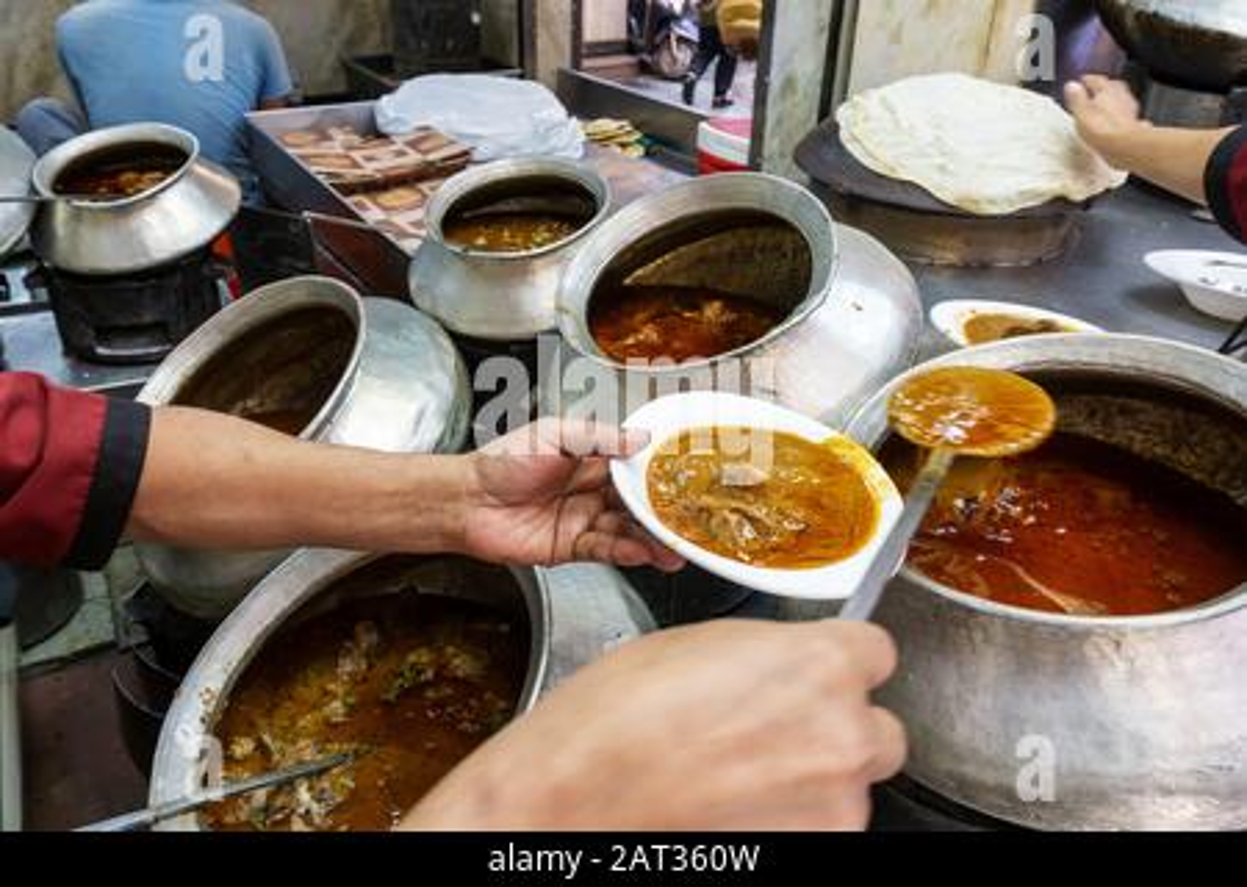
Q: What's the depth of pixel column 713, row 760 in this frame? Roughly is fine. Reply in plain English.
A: It's roughly 640 mm from the lens.
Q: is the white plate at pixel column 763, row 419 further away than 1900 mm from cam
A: no
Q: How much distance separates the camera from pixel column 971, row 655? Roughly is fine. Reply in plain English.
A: Around 779 mm.
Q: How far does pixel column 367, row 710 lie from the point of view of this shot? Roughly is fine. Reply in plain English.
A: I'd estimate 959 mm.
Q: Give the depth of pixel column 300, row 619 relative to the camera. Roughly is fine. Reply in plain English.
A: 987 mm or so.
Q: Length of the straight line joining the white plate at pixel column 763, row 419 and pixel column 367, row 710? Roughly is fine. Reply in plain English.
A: Looks like 379 mm.
